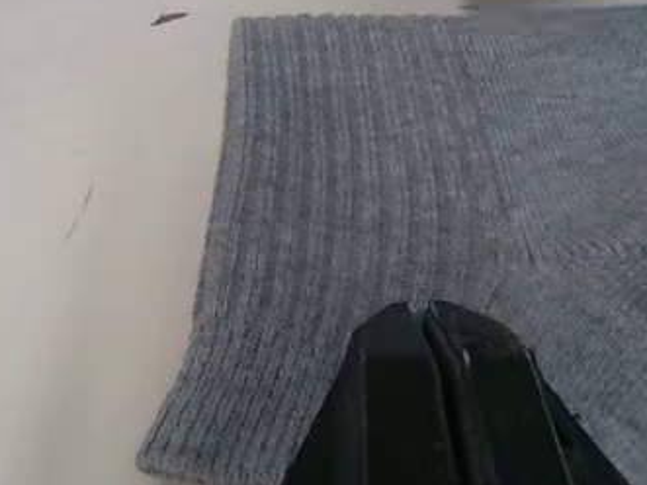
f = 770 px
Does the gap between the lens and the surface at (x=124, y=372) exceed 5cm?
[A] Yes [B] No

A

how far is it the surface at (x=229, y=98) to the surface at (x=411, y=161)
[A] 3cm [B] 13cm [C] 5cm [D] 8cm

A

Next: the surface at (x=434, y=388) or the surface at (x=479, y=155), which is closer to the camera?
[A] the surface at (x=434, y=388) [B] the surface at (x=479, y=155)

A

